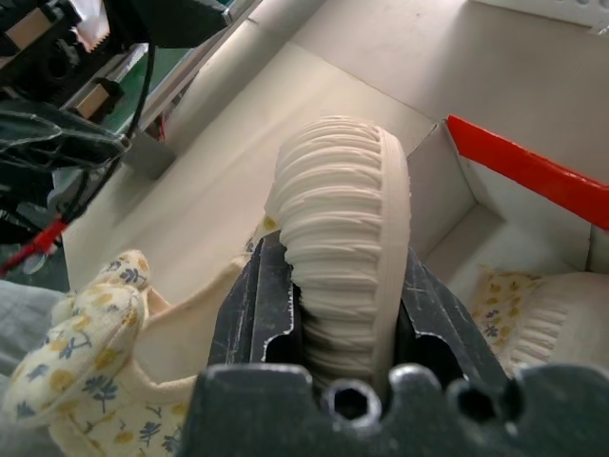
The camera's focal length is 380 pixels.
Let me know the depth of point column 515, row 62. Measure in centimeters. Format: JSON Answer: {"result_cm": 25.7}
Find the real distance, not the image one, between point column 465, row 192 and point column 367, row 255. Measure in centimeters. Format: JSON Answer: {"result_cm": 17.1}
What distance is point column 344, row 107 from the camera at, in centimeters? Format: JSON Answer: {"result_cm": 33.0}
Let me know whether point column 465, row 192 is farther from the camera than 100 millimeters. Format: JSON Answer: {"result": true}
